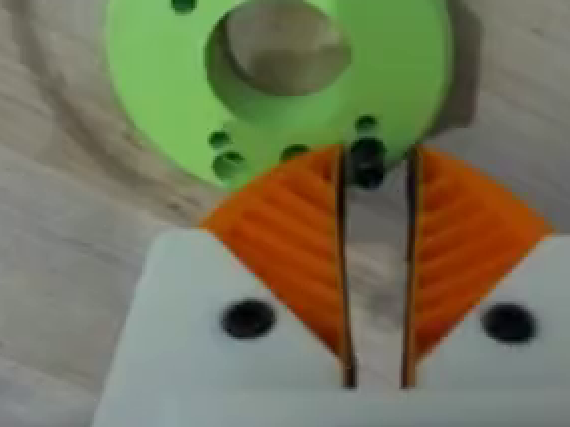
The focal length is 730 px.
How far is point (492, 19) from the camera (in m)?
0.199
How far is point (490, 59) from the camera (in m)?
0.205
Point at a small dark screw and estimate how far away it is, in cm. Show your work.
Position in the image: (251, 315)
Endpoints: (221, 318), (273, 318)
Apparent size = 273 - 221 = 52 px
Real size ≈ 1.0 cm
Depth = focal length × real size / apparent size = 730 × 1.0 / 52 = 14.0 cm
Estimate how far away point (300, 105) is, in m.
0.204
